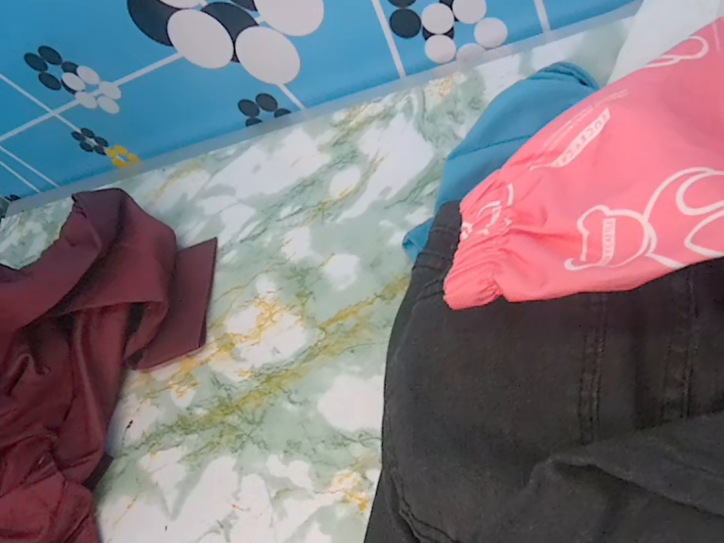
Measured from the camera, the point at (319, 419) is 42.9 centimetres away.
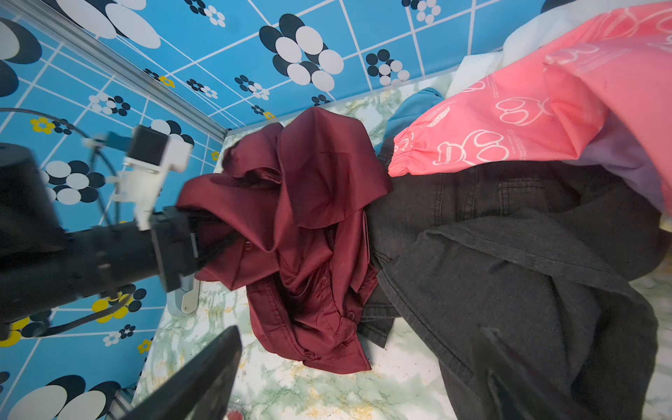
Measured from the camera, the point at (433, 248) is 26.2 centimetres away.
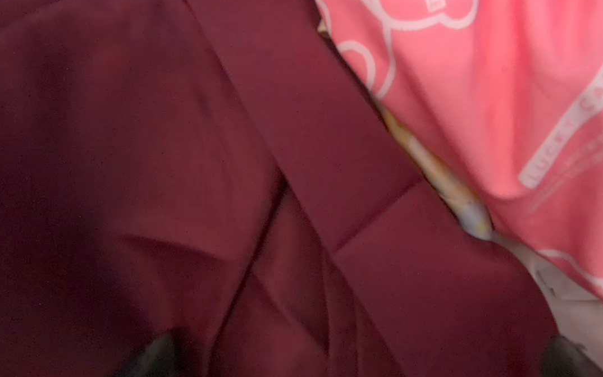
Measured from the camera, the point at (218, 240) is 10.3 centimetres away.
